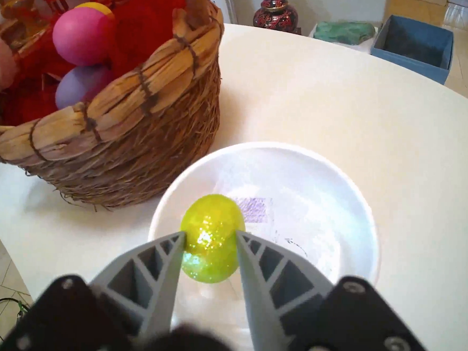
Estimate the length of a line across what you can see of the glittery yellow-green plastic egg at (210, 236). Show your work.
True size: about 4.4 cm
Edges: (202, 282), (218, 194)
Size in pixels = sqrt((218 - 202)^2 + (282 - 194)^2) = 89 px
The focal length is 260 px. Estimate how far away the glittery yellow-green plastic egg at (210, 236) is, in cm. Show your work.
Distance = focal length * true size / size in pixels = 260 * 4.4 / 89 = 12.9 cm
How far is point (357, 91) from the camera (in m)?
0.272
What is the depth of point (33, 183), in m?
0.304
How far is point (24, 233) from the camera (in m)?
0.260
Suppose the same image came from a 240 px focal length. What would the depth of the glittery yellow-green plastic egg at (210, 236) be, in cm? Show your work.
Distance = focal length * true size / size in pixels = 240 * 4.4 / 89 = 11.9 cm
